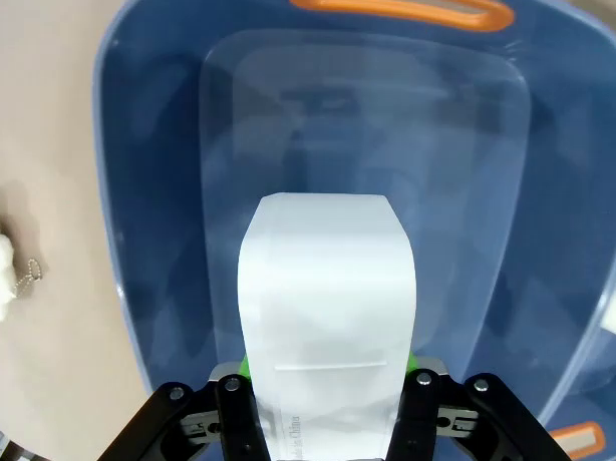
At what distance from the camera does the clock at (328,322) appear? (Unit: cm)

9.1 cm

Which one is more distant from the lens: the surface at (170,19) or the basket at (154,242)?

the basket at (154,242)

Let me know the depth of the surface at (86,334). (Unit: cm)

25.1 cm

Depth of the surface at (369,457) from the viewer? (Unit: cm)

11.2 cm

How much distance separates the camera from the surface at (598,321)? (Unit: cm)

12.1 cm

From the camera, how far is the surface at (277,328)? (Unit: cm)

9.1 cm

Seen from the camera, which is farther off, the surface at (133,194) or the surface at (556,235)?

the surface at (556,235)

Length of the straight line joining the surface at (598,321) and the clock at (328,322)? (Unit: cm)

12.9 cm

